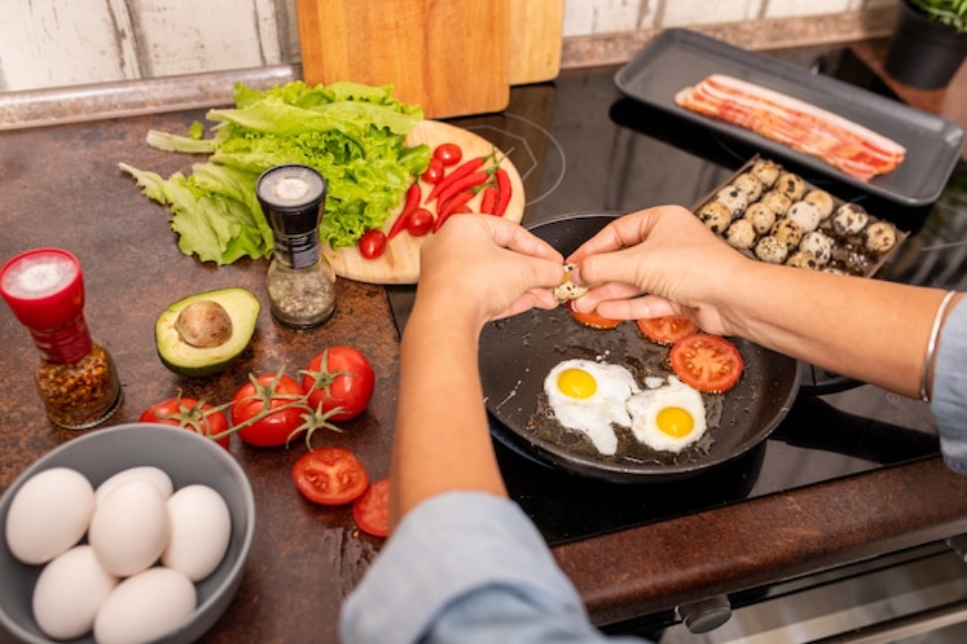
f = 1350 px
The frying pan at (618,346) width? 9.2 in
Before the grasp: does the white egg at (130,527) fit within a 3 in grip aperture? yes
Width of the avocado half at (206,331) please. 2.4 in
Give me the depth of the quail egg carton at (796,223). 47.1 in
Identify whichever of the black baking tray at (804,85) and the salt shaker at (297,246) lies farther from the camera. the black baking tray
